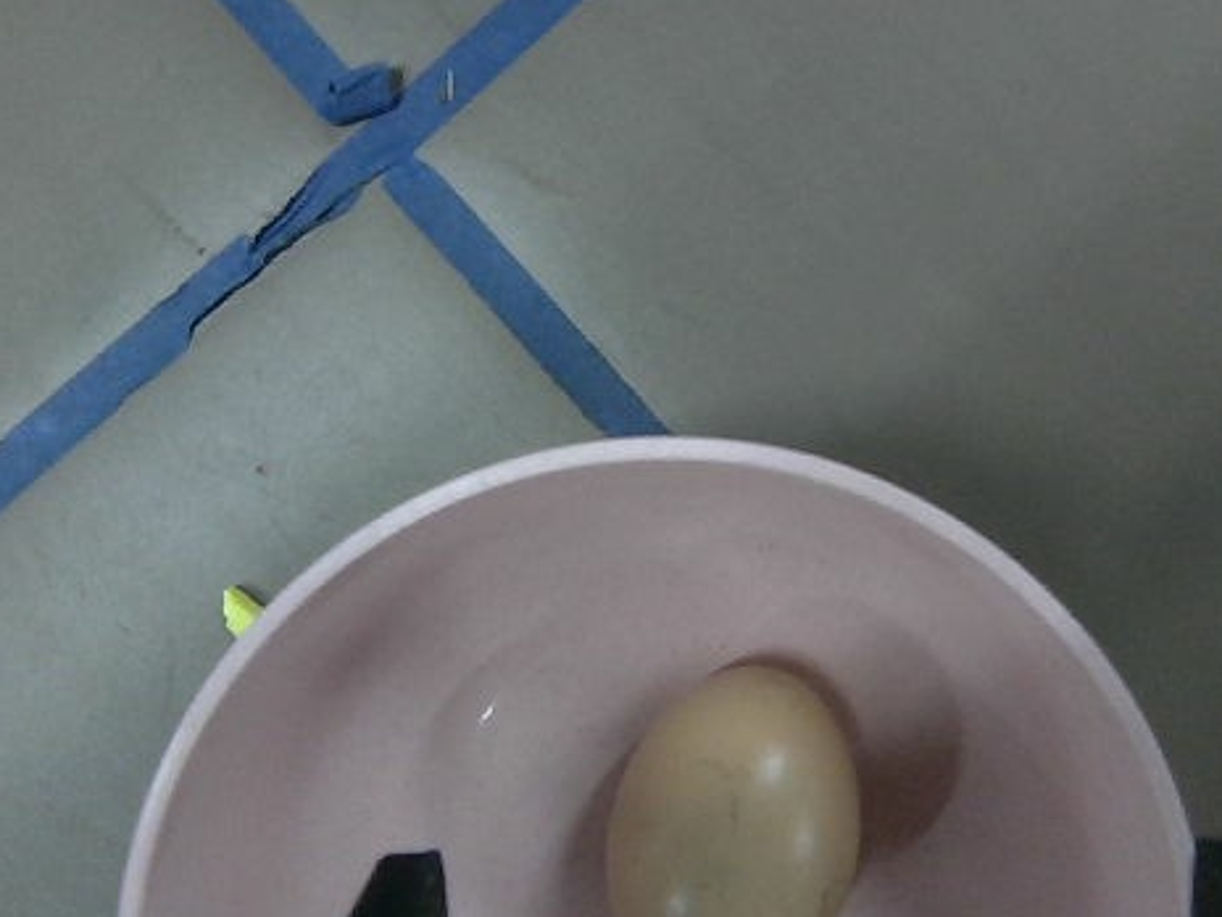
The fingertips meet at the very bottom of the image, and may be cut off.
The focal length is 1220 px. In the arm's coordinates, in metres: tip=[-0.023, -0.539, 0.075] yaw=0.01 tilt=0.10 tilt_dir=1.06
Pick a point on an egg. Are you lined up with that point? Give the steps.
Egg: pixel (736, 820)
Spot straight below the gripper: (781, 790)
Offset right in the image ≈ -0.008 m
Offset up in the image ≈ -0.005 m
Image right, in the arm's axes = (cos(yaw), sin(yaw)) = (cos(0.01), sin(0.01)) = (1.000, 0.010)
Image up, in the arm's axes = (-sin(yaw), cos(yaw)) = (-0.010, 1.000)
Move = offset right × image right + offset up × image up = -0.008 × (1.000, 0.010) + (-0.005) × (-0.010, 1.000) = (-0.008, -0.005) m
Goal = tip + move = (-0.023, -0.539) + (-0.008, -0.005) = (-0.031, -0.544) m
Length of the move = √((-0.008)² + (-0.005)²) = 0.009 m
Lined up (within 0.02 m)? 0.009 < 0.02, so yes
